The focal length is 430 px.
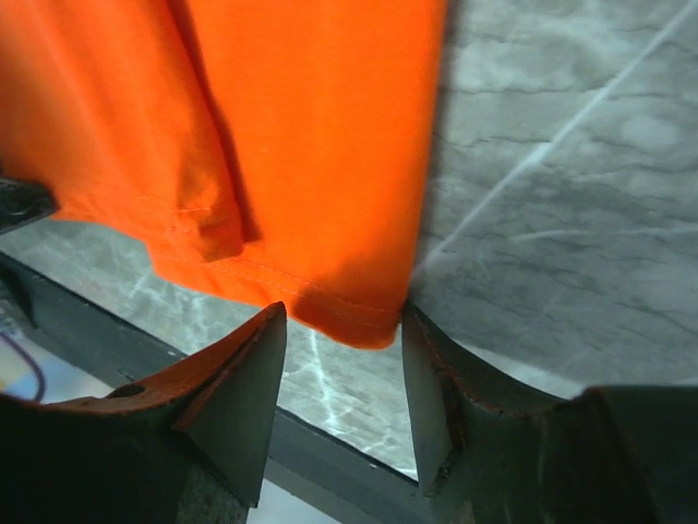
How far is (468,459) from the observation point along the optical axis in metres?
0.060

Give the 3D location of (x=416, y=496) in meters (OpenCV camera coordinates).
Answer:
(0.032, 0.131, 0.237)

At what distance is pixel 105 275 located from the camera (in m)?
0.249

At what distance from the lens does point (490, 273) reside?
0.124m

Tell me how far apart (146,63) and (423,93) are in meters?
0.075

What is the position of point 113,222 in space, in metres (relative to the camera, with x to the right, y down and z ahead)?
(-0.104, -0.016, 0.181)

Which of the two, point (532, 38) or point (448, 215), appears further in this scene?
point (448, 215)

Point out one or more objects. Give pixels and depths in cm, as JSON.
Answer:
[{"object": "orange t-shirt", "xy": [305, 132], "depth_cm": 11.6}]

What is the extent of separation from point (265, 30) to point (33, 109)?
0.120 metres

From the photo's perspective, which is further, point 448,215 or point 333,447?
point 333,447

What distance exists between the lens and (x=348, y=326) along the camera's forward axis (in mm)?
151

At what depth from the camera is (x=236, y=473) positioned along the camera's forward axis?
0.295 ft

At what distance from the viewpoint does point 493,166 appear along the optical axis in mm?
104

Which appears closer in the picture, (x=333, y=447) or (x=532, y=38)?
(x=532, y=38)

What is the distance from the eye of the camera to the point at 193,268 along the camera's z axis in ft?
0.557

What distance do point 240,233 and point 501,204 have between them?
8.5 cm

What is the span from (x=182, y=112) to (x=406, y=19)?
68 millimetres

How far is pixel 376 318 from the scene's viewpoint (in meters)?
0.145
